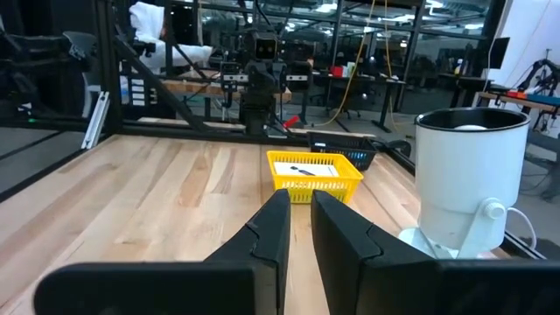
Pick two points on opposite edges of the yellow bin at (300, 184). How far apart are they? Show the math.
Actual size ~ 14.4 cm
Opposite edges: (273, 176), (360, 180)
Size in pixels = sqrt((360 - 273)**2 + (180 - 176)**2) = 87 px
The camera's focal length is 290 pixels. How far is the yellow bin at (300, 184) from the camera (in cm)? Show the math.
Depth = focal length * actual size / size in pixels = 290 * 14.4 / 87 = 48.0 cm
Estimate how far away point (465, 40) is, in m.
4.00
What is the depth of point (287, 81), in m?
0.59
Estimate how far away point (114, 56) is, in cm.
66.7
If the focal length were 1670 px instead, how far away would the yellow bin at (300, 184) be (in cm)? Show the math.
Depth = focal length * actual size / size in pixels = 1670 * 14.4 / 87 = 276.4 cm
